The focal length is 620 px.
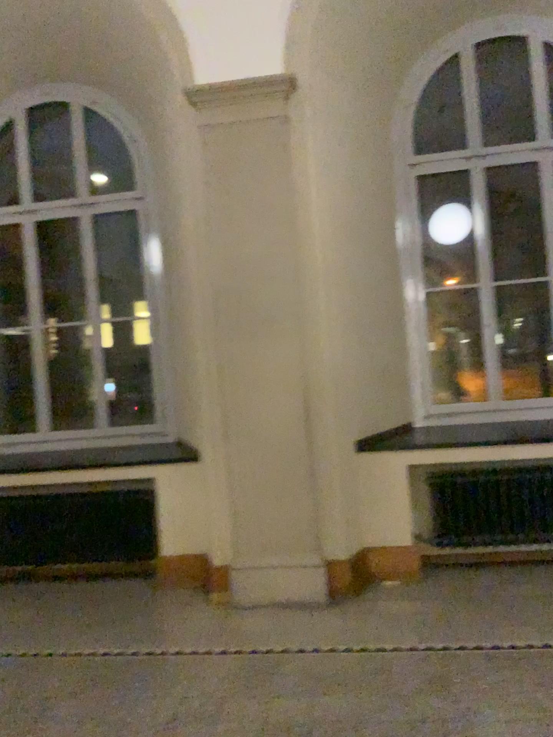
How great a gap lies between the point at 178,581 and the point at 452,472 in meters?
2.08

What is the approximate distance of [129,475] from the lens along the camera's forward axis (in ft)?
14.7

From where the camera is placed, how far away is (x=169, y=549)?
444 centimetres

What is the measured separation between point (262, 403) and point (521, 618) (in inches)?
74.6

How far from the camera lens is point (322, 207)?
4125mm

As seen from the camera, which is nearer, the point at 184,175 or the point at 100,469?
the point at 184,175

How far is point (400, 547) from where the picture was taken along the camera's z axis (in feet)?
13.8

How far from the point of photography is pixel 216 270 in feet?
13.0

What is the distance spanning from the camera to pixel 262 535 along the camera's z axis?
389 cm

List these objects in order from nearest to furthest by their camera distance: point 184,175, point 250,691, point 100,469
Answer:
point 250,691 < point 184,175 < point 100,469

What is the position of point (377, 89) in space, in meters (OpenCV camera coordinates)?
(0.81, -2.16, 4.91)

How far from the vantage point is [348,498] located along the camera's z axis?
13.4ft

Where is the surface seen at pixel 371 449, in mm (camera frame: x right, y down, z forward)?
(666, 613, 4266)

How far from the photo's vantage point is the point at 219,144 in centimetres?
393

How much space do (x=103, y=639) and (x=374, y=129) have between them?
4.11 metres

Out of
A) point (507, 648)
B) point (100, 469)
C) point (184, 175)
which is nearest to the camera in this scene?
point (507, 648)

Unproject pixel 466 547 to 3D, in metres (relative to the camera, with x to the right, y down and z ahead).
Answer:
(1.32, 1.29, 4.25)

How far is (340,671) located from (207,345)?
81.2 inches

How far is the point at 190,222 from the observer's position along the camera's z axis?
4027 millimetres

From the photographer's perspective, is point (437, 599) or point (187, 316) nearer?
point (437, 599)

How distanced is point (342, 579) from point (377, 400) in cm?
135

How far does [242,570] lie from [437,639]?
1.27 meters

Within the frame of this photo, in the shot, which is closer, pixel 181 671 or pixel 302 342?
pixel 181 671
